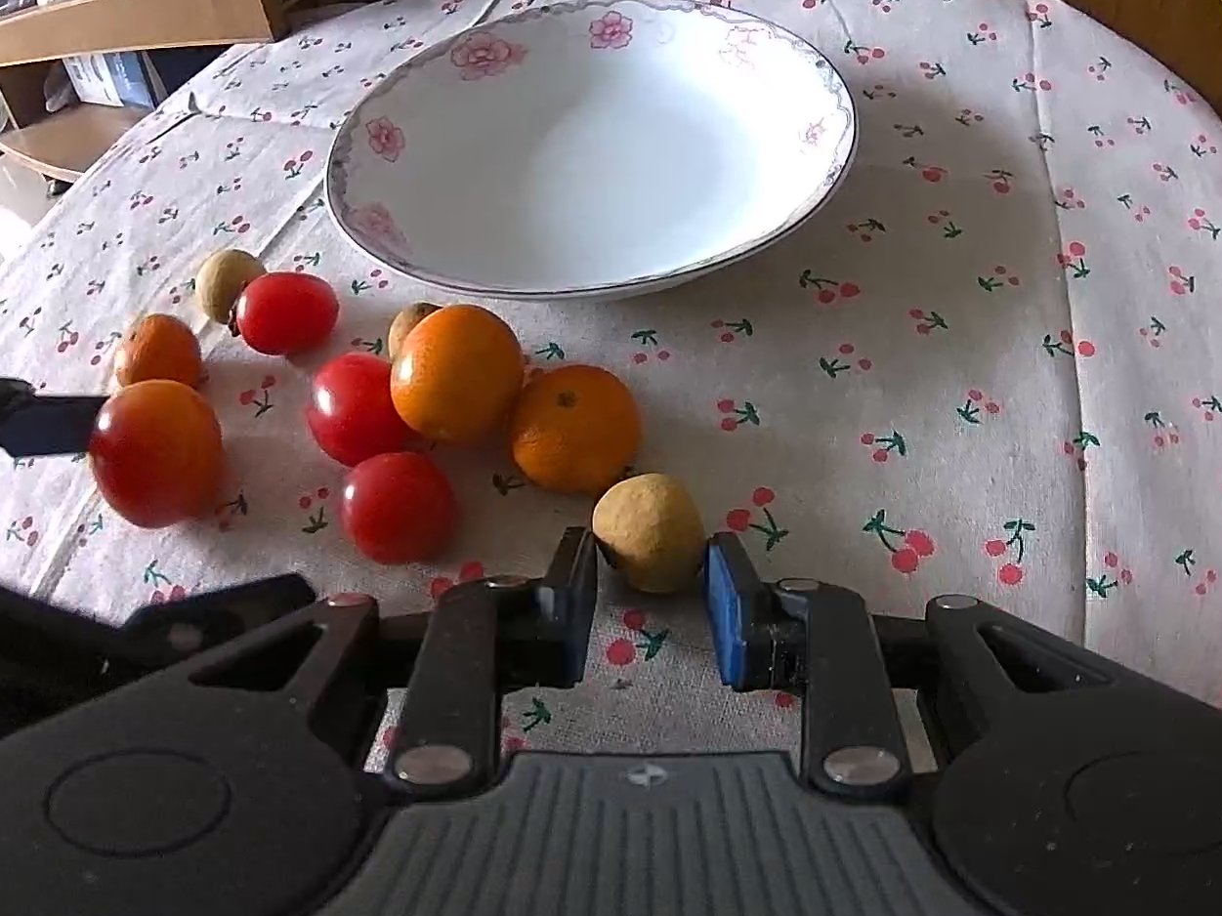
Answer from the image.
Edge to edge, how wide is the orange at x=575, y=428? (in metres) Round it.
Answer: 0.03 m.
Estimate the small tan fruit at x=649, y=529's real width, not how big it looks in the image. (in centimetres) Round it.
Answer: 2 cm.
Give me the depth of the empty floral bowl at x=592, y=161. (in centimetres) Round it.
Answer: 26 cm.
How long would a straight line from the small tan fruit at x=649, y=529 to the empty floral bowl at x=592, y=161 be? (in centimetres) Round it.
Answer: 17 cm.
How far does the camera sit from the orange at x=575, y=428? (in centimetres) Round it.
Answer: 17 cm.
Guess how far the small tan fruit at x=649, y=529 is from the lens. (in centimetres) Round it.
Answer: 14 cm.
